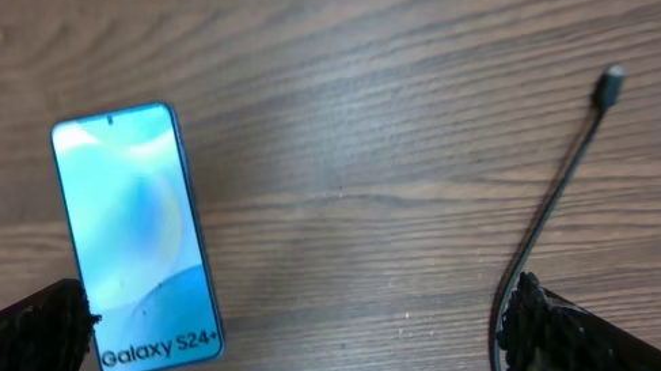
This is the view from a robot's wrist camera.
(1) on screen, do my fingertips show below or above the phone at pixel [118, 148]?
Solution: below
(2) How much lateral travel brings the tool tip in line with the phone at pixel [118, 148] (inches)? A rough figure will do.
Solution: 4 to the left
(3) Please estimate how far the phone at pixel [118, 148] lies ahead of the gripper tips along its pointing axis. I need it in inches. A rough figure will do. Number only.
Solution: 6
